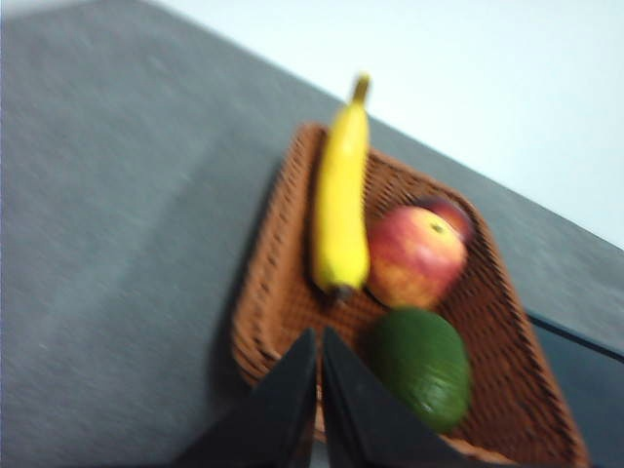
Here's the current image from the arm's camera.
Input: After a quarter turn counterclockwise, is the yellow banana below or above the red-yellow apple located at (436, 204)?
Output: below
Input: If the red-yellow apple is dragged toward the yellow banana, which side of the red-yellow apple trails, left or right?
Output: right
Input: Nudging the brown wicker basket located at (519, 419) so it sits further from the image's vertical centre line means moving it which way, right or left?
Output: right
